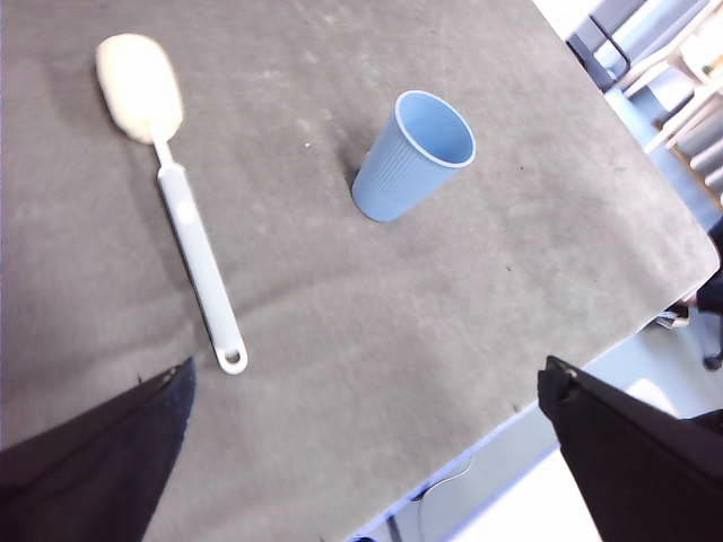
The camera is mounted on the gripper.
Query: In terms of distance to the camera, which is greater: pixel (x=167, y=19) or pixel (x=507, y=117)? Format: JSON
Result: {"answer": "pixel (x=507, y=117)"}
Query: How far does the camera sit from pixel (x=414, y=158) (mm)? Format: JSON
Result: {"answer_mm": 407}
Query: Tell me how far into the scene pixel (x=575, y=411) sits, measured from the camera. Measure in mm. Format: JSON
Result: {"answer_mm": 116}
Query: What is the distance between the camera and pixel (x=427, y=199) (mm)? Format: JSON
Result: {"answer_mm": 551}
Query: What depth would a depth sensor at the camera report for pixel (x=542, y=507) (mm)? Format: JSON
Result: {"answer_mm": 433}
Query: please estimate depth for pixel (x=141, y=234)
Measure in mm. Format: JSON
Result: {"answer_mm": 375}
